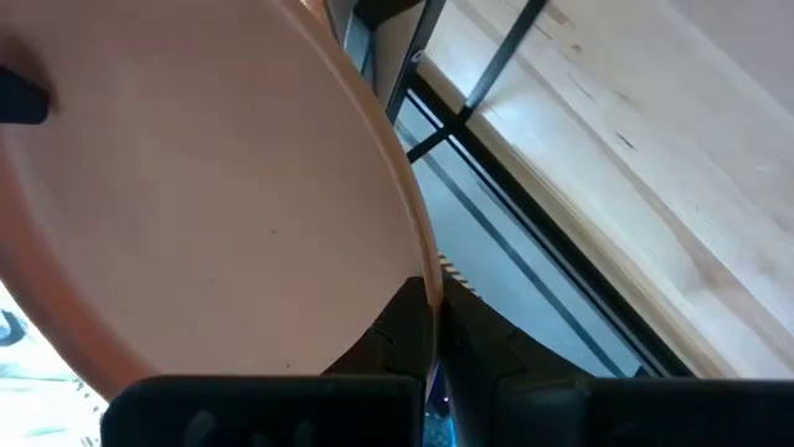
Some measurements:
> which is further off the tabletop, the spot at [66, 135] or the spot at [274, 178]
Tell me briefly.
Of the spot at [66, 135] and the spot at [274, 178], the spot at [66, 135] is higher.
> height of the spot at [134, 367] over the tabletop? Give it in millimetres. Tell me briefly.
The spot at [134, 367] is 309 mm above the tabletop.
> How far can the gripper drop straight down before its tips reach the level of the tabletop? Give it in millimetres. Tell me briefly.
To bring its tips level with the tabletop, the hand must descend 221 mm.
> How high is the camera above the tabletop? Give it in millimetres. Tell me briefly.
The lens's height over the tabletop is 263 mm.
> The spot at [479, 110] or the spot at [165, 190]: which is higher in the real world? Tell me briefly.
The one that's higher is the spot at [165, 190].
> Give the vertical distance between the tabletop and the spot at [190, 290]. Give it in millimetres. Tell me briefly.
Measured up from the tabletop, the spot at [190, 290] is at 272 mm.
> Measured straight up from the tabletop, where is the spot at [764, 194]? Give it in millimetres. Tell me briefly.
The spot at [764, 194] is 0 mm above the tabletop.
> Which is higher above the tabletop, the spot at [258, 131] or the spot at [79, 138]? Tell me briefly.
Of the spot at [258, 131] and the spot at [79, 138], the spot at [79, 138] is higher.
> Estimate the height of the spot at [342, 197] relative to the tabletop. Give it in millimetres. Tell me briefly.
Measured up from the tabletop, the spot at [342, 197] is at 225 mm.
